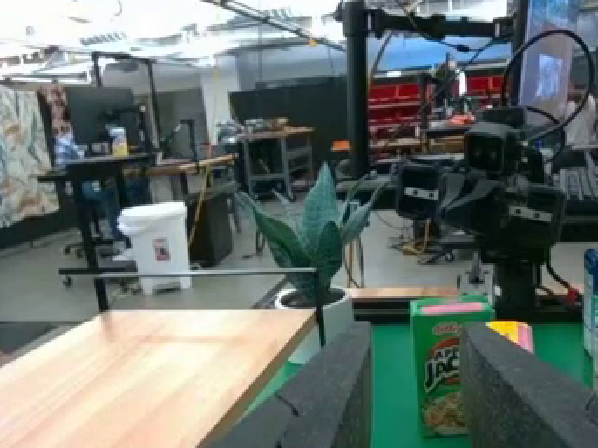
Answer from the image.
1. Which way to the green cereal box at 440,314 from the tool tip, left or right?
Right
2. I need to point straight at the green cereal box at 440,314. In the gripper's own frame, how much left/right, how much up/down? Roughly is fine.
Right: 5 cm, then down: 17 cm
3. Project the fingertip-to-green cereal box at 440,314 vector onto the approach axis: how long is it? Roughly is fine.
35 cm
